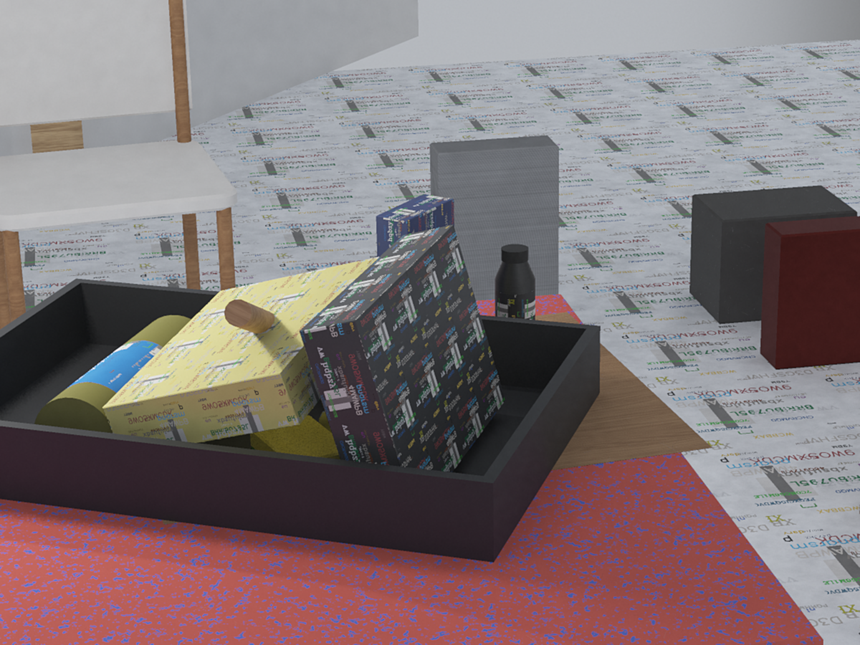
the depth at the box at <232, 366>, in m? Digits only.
1.80
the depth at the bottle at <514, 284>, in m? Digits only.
2.14
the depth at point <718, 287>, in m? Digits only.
4.15
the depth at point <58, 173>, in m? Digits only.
3.68
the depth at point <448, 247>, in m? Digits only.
1.92
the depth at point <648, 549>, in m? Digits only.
1.72
